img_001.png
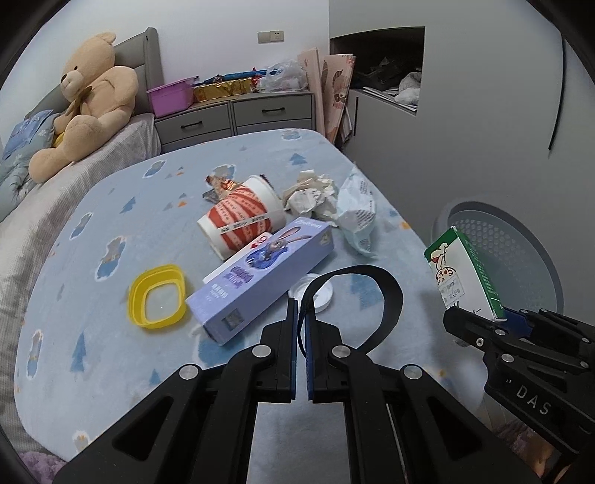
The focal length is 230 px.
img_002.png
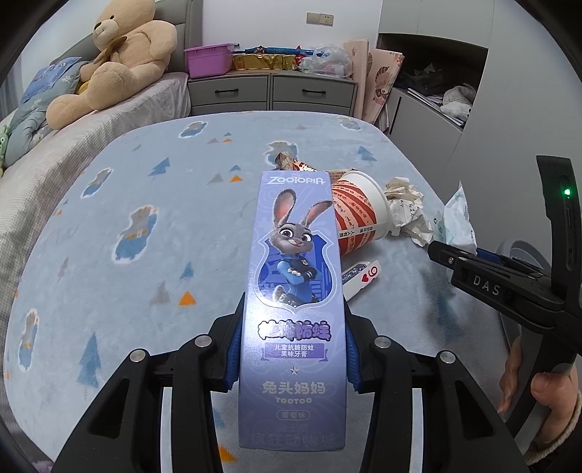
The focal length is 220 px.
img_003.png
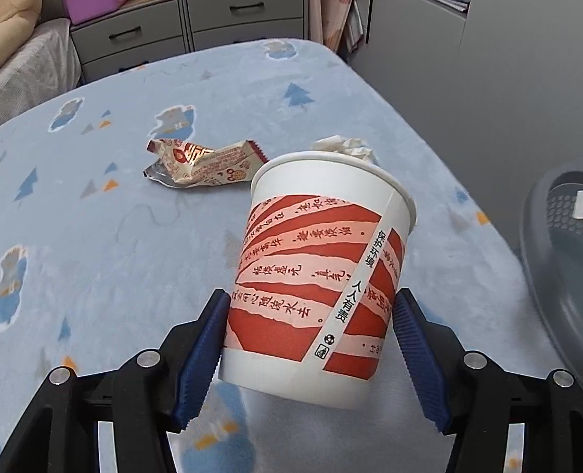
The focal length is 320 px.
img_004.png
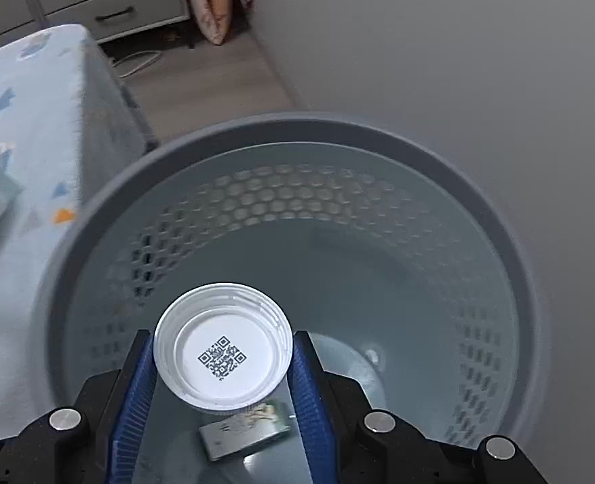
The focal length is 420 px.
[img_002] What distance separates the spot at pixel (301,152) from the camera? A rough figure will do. I'd say 338 mm.
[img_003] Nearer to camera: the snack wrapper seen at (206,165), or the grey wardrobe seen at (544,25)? The snack wrapper, by the look of it.
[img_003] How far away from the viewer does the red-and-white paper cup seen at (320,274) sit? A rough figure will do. It's about 94 mm away.
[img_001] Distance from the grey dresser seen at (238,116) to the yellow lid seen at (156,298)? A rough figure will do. About 1206 mm apart.
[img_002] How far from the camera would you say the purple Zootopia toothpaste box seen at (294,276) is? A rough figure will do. Maybe 99 mm.
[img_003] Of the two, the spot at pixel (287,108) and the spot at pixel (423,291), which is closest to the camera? Going with the spot at pixel (423,291).
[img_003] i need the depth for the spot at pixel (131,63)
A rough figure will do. 998 mm or so.
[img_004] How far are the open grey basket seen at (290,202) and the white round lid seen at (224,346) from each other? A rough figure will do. approx 200 mm
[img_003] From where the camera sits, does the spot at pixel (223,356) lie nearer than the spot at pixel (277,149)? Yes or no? Yes.
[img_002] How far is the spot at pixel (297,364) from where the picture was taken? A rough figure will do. Estimated at 80 mm.
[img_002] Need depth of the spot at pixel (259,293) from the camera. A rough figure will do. Estimated at 95 mm.
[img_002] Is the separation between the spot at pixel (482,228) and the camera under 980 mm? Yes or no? Yes.
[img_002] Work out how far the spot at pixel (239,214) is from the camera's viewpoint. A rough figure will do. The camera is 240 mm from the spot at pixel (239,214).
